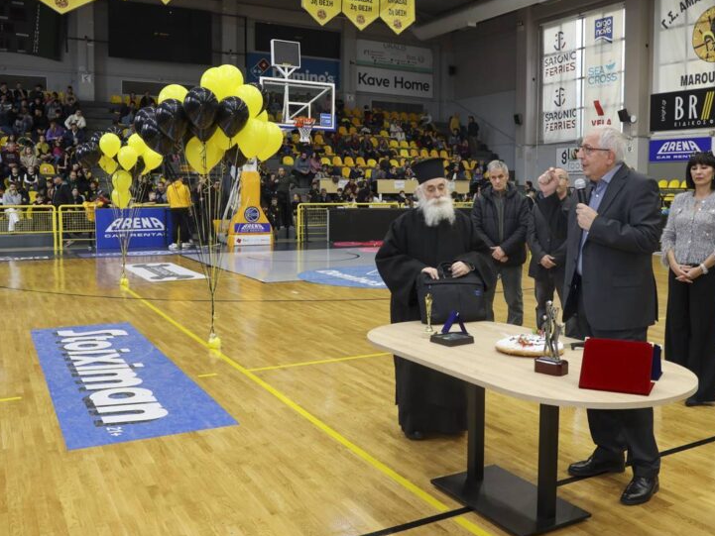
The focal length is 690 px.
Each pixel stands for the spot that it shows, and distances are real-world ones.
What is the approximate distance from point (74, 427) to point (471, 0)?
22.8 metres

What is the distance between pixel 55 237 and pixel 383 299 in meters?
9.82

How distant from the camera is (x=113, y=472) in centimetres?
366

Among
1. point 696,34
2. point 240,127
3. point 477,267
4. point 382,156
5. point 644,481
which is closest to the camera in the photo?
point 644,481

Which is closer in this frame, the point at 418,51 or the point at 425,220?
the point at 425,220

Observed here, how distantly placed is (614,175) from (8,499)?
128 inches

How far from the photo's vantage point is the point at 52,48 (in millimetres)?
22211

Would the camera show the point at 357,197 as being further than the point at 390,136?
No

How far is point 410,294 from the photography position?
387 centimetres

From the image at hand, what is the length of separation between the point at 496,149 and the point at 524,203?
20816 mm

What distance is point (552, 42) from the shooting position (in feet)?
73.0

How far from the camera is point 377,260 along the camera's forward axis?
4027 mm

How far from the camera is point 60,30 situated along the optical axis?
22.3 m

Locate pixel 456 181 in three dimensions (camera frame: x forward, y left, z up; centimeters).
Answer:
(2135, -312, 271)

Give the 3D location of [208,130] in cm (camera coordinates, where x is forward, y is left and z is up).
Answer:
(665, 141, 132)

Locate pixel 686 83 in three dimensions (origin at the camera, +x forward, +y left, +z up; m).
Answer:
(17.70, -8.83, 4.95)

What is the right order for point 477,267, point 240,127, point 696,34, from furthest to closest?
point 696,34, point 240,127, point 477,267

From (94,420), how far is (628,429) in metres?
3.18

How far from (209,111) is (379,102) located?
21529 mm

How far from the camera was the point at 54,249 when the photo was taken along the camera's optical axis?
1606 centimetres

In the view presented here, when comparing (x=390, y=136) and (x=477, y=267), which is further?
(x=390, y=136)

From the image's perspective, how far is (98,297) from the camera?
9.38 m

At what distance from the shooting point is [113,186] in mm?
11921
